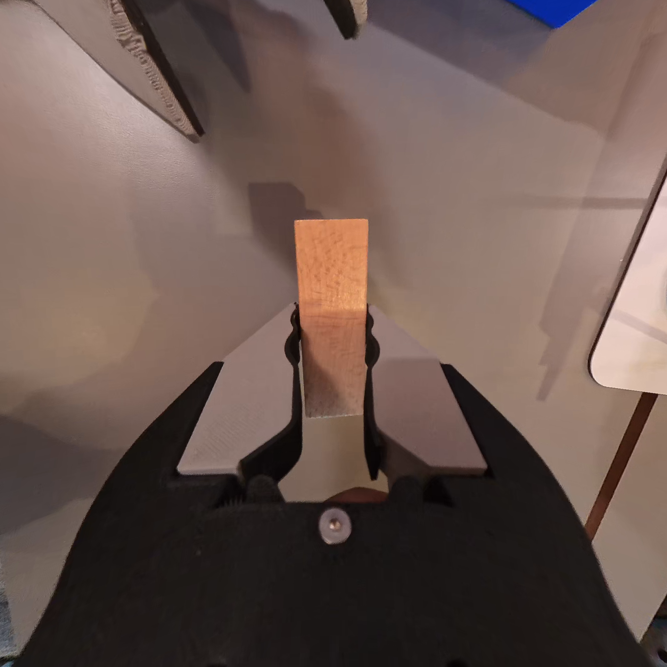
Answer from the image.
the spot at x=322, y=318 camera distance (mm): 121
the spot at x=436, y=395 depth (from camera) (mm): 82
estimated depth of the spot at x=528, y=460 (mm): 65
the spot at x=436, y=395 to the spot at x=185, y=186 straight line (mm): 205
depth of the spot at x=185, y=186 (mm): 188
